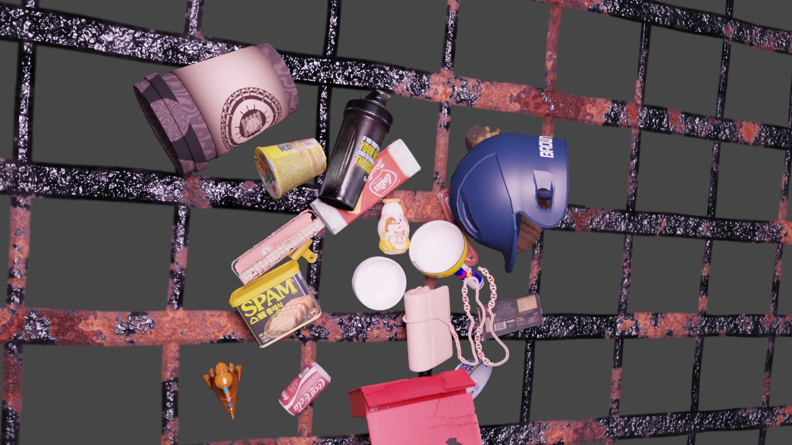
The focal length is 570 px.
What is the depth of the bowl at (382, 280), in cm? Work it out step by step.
Edge pixels: (351, 283), (406, 283)
Real size across the line of sight ≈ 10.9 cm
Size in the image = 406 − 351 = 55 px
Distance from the camera = focal length × real size / size in the image = 570 × 10.9 / 55 = 113.0 cm
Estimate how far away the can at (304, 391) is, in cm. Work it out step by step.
Edge pixels: (323, 368), (285, 409)
Real size across the line of sight ≈ 10.8 cm
Size in the image = √((323 − 285)² + (409 − 368)²) = 56 px
Distance from the camera = focal length × real size / size in the image = 570 × 10.8 / 56 = 109.9 cm
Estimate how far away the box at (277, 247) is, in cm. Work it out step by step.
Edge pixels: (236, 275), (318, 217)
Real size across the line of sight ≈ 18.6 cm
Size in the image = √((318 − 236)² + (275 − 217)²) = 100 px
Distance from the camera = focal length × real size / size in the image = 570 × 18.6 / 100 = 106.0 cm
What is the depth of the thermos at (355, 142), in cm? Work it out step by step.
Edge pixels: (380, 90), (329, 205)
Real size across the line of sight ≈ 23.5 cm
Size in the image = √((380 − 329)² + (205 − 90)²) = 126 px
Distance from the camera = focal length × real size / size in the image = 570 × 23.5 / 126 = 106.3 cm
